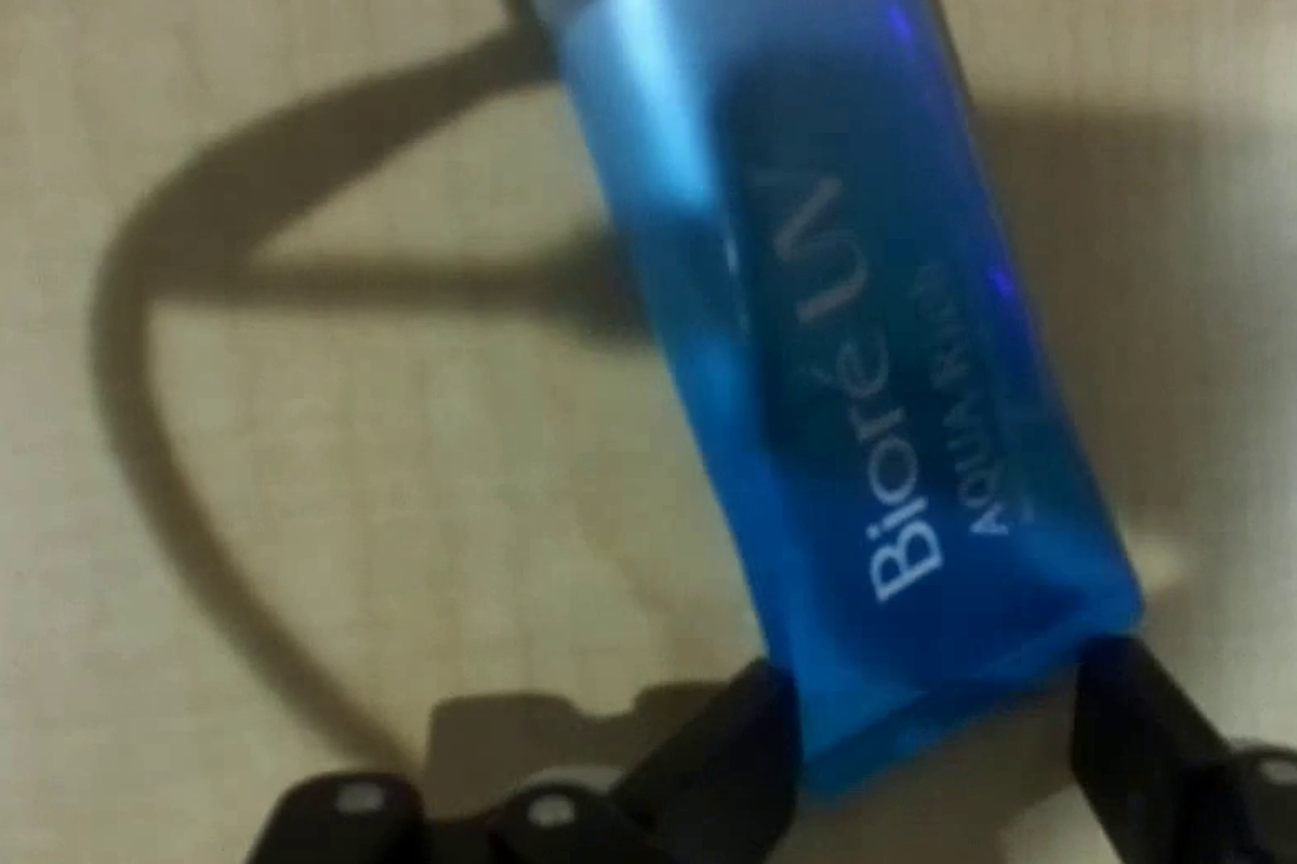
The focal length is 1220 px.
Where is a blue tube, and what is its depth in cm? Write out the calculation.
Location: (885, 382)
Edges: (682, 400), (1018, 284)
Size in the image = √((1018 − 682)² + (400 − 284)²) = 355 px
Physical size ≈ 4.1 cm
Depth = focal length × physical size ÷ size in the image = 1220 × 4.1 ÷ 355 = 14.1 cm
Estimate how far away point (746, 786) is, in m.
0.124
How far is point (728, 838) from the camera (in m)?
0.116
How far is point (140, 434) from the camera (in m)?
0.139
